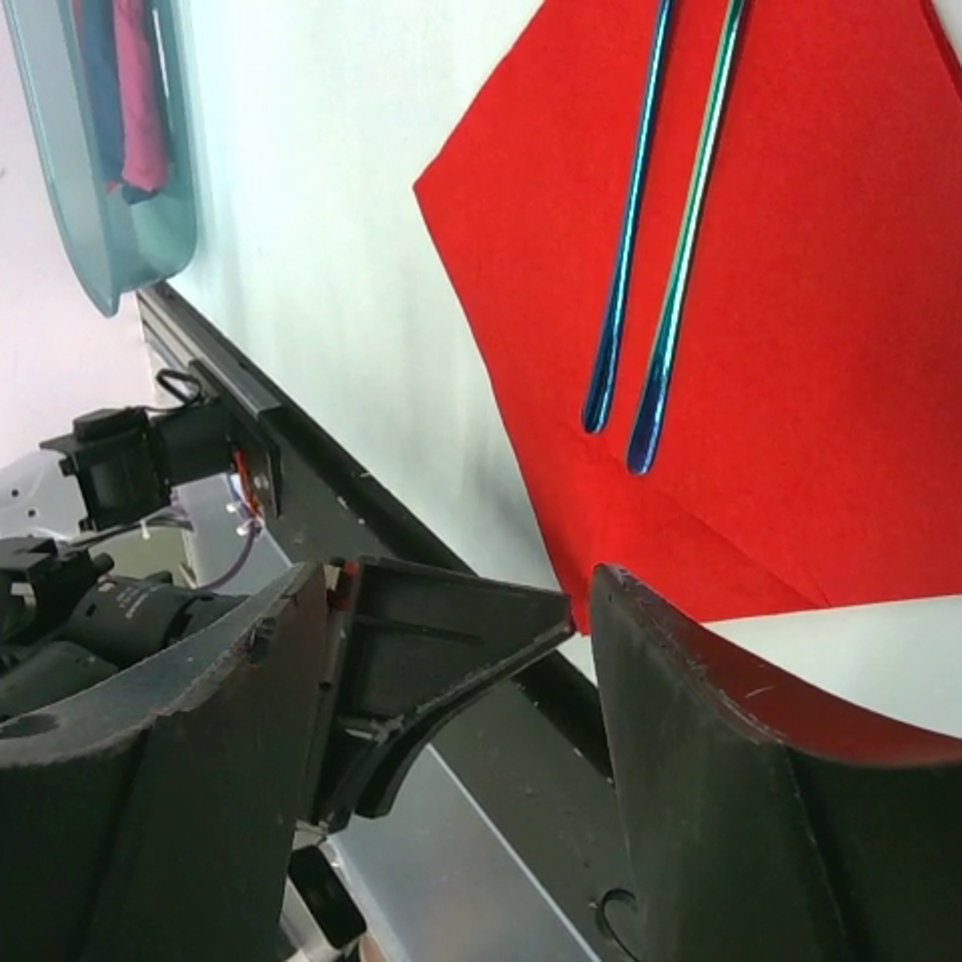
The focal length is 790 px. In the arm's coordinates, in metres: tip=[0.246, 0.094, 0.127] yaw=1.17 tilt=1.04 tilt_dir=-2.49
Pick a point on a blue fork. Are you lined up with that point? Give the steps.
Blue fork: pixel (644, 439)
Where the gripper would land, going straight down: (821, 440)
Offset right in the image ≈ -0.063 m
Offset up in the image ≈ -0.021 m
Image right, in the arm's axes = (cos(yaw), sin(yaw)) = (cos(1.17), sin(1.17)) = (0.390, 0.921)
Image up, in the arm's axes = (-sin(yaw), cos(yaw)) = (-0.921, 0.390)
Move = offset right × image right + offset up × image up = -0.063 × (0.390, 0.921) + (-0.021) × (-0.921, 0.390) = (-0.005, -0.066) m
New position = tip + move = (0.246, 0.094) + (-0.005, -0.066) = (0.241, 0.028) m
Length of the move = √((-0.005)² + (-0.066)²) = 0.066 m
Lined up (within 0.02 m)? 0.066 ≥ 0.02, so no
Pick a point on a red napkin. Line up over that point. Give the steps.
Red napkin: pixel (880, 429)
Where the gripper would land, going straight down: (821, 440)
Offset right in the image ≈ 0.015 m
Offset up in the image ≈ 0.008 m
Image right, in the arm's axes = (cos(yaw), sin(yaw)) = (cos(1.17), sin(1.17)) = (0.390, 0.921)
Image up, in the arm's axes = (-sin(yaw), cos(yaw)) = (-0.921, 0.390)
Move = offset right × image right + offset up × image up = 0.015 × (0.390, 0.921) + 0.008 × (-0.921, 0.390) = (-0.002, 0.017) m
New position = tip + move = (0.246, 0.094) + (-0.002, 0.017) = (0.244, 0.111) m
Length of the move = √((-0.002)² + 0.017²) = 0.017 m
Lined up before moving (within 0.02 m)? 0.017 < 0.02, so yes
